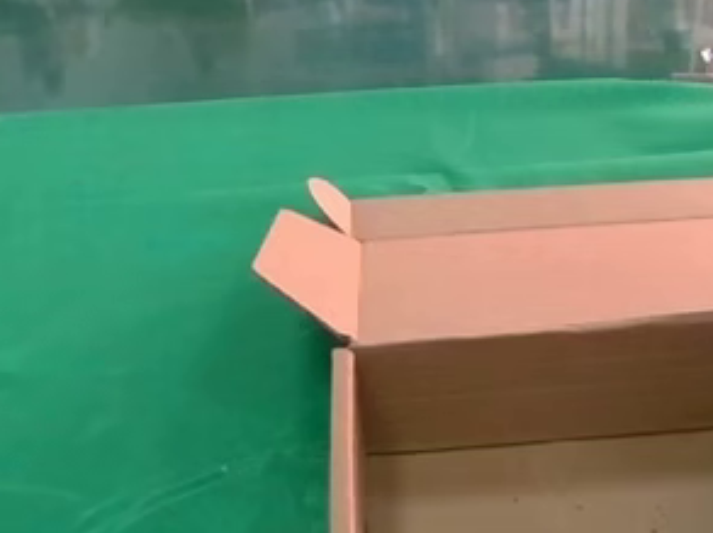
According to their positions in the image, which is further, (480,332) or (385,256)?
(385,256)

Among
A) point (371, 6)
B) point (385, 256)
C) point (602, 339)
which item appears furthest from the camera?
point (371, 6)

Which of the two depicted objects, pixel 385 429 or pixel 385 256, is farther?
pixel 385 256

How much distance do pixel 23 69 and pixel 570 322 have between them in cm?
303.4

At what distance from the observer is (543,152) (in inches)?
24.28

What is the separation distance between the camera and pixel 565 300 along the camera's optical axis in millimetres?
409

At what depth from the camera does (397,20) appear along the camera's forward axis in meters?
3.157

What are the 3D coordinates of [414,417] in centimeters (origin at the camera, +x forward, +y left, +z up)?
(37.5, -2.3, -5.8)

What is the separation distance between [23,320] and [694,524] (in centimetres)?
33.2

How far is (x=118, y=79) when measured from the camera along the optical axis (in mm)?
2949

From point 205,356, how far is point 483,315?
5.31 inches

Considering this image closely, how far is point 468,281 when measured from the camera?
445mm

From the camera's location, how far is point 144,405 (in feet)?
1.396

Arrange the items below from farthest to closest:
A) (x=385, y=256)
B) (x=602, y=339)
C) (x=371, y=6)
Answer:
(x=371, y=6) > (x=385, y=256) > (x=602, y=339)

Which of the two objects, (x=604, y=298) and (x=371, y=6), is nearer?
(x=604, y=298)

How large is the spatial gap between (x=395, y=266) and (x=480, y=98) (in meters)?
0.274

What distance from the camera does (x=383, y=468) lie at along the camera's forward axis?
378mm

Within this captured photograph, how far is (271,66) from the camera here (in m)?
2.920

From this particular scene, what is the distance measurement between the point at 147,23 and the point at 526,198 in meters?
3.068

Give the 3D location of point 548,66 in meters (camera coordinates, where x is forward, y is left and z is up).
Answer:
(2.694, -0.555, 0.575)

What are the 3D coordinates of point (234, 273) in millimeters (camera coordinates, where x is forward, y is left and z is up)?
(513, 63, -3)

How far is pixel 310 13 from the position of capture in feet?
10.875

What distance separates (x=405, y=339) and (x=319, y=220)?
0.205 m
